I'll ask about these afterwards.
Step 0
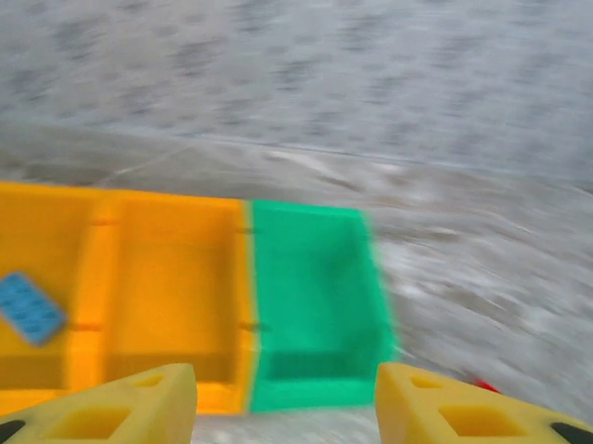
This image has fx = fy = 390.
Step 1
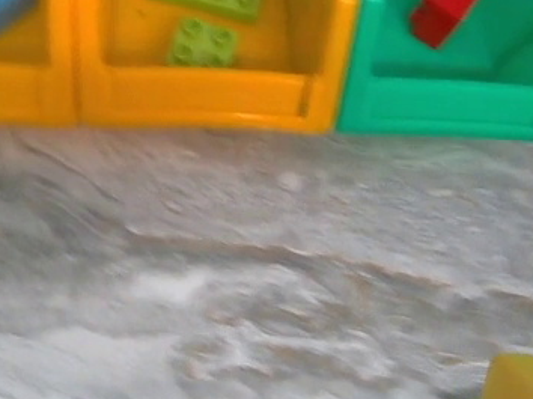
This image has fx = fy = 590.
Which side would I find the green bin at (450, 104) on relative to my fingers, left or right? Hmm, right.
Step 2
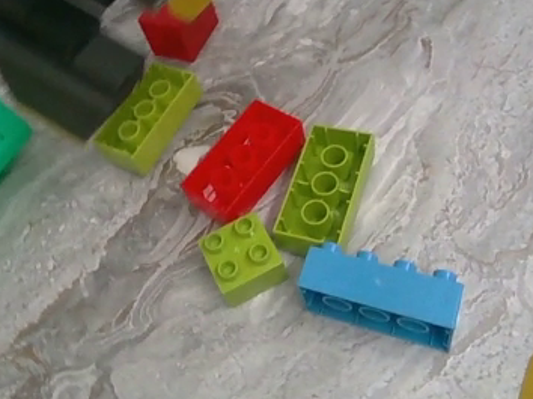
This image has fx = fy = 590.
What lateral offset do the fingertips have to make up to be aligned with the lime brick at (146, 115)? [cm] Should be 4.5 centimeters left.
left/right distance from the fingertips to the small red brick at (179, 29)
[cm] It comes to 2.7 centimeters left.
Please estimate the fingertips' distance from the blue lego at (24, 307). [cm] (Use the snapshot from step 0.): That's about 31.4 centimeters.
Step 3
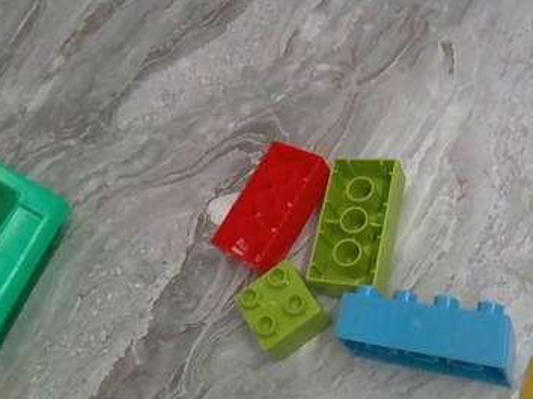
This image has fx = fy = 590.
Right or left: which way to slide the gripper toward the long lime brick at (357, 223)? From what I can see, right.
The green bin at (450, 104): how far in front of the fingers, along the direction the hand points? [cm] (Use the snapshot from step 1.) Roughly 20.3 centimeters.
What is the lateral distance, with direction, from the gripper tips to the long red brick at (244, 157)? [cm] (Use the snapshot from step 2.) Roughly 1.1 centimeters right for the long red brick at (244, 157).
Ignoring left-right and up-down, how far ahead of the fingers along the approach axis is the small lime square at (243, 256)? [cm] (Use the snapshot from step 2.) Looks like 16.2 centimeters.
